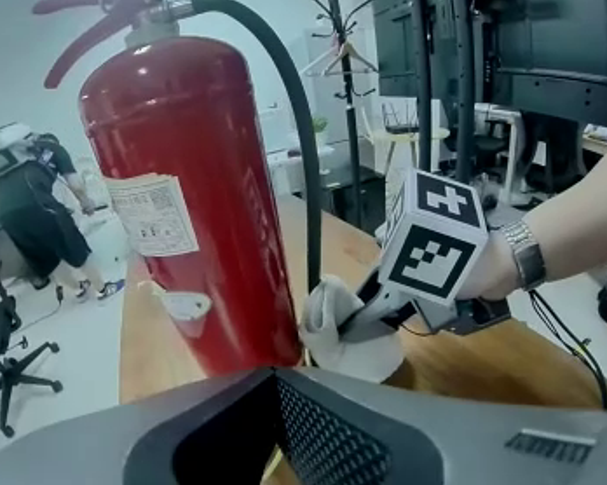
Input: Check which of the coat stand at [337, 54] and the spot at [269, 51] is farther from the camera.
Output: coat stand at [337, 54]
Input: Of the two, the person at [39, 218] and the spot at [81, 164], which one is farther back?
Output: spot at [81, 164]
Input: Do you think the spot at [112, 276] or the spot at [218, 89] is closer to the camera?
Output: spot at [218, 89]
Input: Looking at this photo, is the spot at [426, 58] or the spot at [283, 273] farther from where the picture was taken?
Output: spot at [426, 58]
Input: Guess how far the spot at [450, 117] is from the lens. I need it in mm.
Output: 2419
